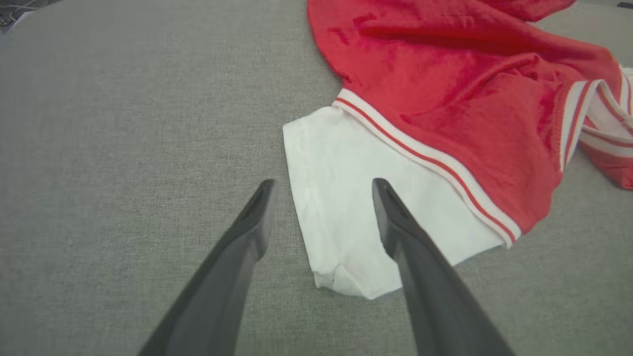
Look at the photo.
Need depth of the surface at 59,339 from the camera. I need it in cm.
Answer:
approx. 12.8 centimetres
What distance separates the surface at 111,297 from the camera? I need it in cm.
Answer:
approx. 13.8 centimetres
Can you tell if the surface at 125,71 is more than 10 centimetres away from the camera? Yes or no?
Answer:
yes
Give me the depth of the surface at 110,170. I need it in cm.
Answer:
approx. 16.8 centimetres
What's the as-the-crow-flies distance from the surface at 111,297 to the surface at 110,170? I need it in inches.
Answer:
approx. 3.4 inches
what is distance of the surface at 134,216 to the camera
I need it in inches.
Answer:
approx. 6.1 inches
